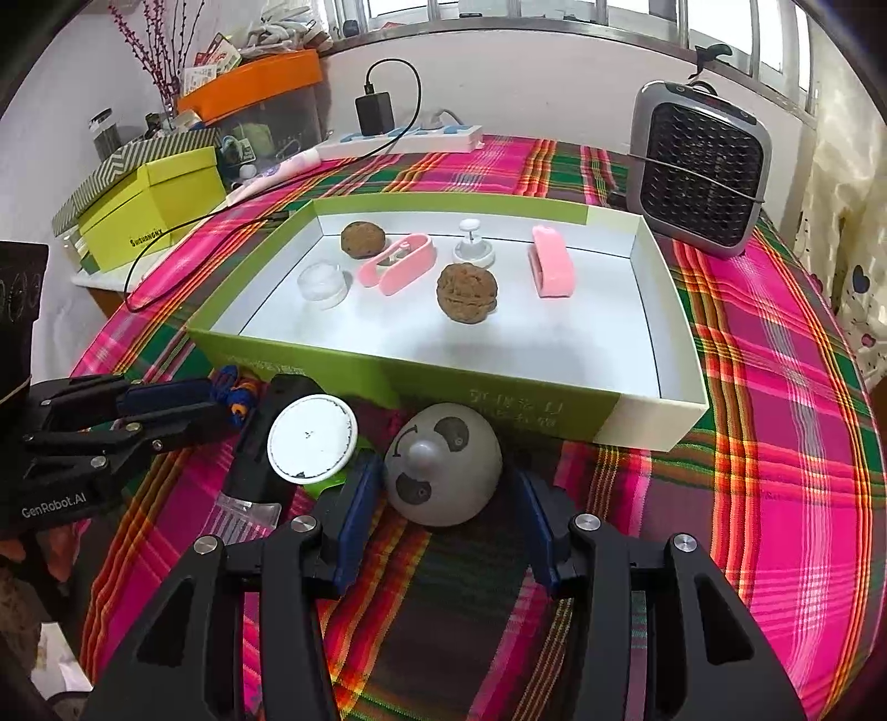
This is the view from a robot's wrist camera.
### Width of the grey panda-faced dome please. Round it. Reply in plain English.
Width-wise, the grey panda-faced dome comes in at 4 centimetres.

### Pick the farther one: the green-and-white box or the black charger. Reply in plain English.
In terms of distance to the camera, between the green-and-white box and the black charger the larger belongs to the black charger.

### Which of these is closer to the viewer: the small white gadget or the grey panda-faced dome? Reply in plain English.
Of the small white gadget and the grey panda-faced dome, nearest the camera position is the grey panda-faced dome.

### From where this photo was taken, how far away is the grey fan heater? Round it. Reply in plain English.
In this image, the depth of the grey fan heater is roughly 17 centimetres.

